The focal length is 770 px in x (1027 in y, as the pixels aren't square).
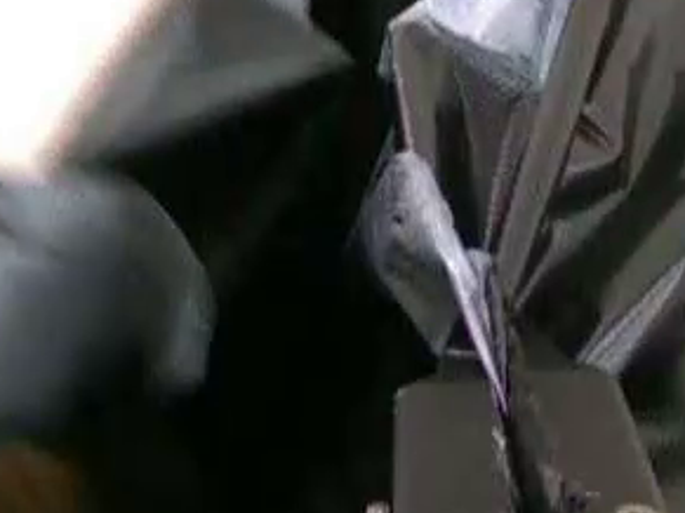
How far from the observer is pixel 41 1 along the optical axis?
36.5cm

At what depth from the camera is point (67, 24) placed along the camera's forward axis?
1.195 ft

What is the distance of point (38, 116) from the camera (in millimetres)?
372

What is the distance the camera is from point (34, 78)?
1.221ft
